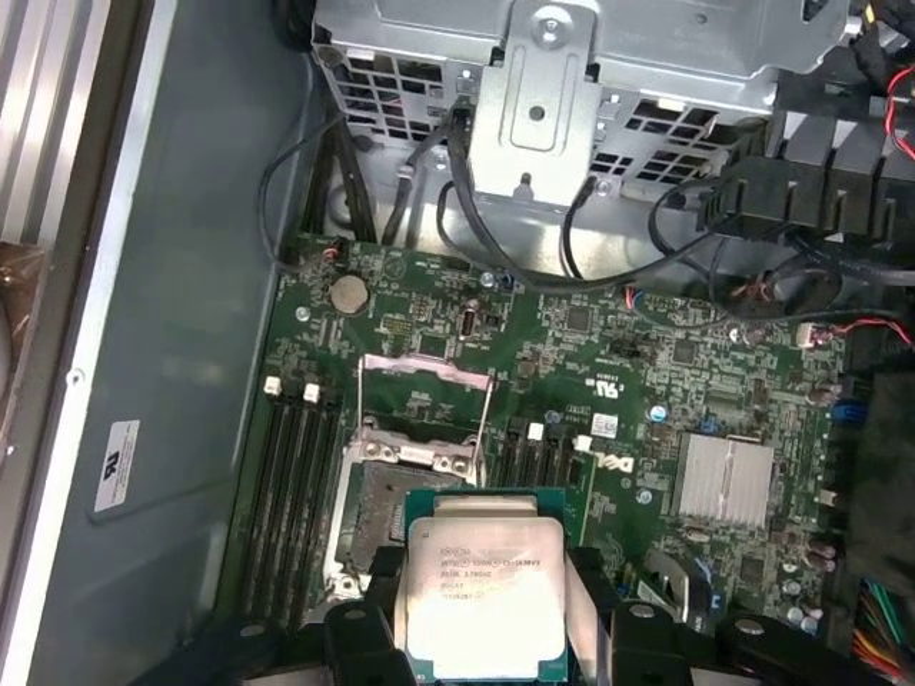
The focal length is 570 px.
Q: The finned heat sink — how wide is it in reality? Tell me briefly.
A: Maybe 4.7 centimeters.
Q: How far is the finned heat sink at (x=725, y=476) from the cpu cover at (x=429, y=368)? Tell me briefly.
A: Straight line: 16.1 centimeters.
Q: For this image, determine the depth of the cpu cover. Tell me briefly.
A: Around 30.2 centimeters.
